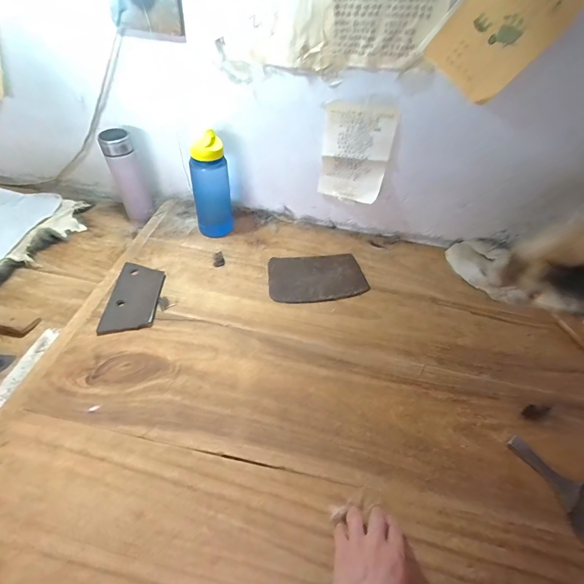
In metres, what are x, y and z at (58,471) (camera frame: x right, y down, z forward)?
(-0.324, 0.249, 0.471)

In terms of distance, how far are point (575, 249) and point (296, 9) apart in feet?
1.833

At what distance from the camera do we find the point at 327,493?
0.472 meters

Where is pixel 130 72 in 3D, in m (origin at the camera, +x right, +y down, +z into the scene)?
(-0.319, -0.432, 0.670)

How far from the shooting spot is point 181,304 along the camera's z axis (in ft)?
2.191

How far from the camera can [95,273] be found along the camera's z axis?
77.1 cm

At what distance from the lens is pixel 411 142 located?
67.7 cm

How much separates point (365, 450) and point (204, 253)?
1.702ft

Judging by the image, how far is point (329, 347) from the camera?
625 millimetres

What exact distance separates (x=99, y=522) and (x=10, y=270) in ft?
1.972

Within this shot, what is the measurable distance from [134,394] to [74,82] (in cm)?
66.5

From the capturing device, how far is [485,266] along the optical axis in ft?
2.535

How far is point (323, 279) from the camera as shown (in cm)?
73.6

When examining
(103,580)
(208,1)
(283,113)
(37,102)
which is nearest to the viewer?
(103,580)

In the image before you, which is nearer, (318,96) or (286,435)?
(286,435)

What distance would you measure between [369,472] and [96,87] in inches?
35.56

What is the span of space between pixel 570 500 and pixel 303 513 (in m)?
0.387

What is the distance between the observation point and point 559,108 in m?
0.579

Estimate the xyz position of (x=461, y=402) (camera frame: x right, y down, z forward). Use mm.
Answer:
(287, 189, 578)

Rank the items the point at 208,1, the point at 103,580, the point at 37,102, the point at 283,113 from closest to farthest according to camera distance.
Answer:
1. the point at 103,580
2. the point at 208,1
3. the point at 283,113
4. the point at 37,102

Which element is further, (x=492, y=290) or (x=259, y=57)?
(x=492, y=290)

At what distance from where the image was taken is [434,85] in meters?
0.568
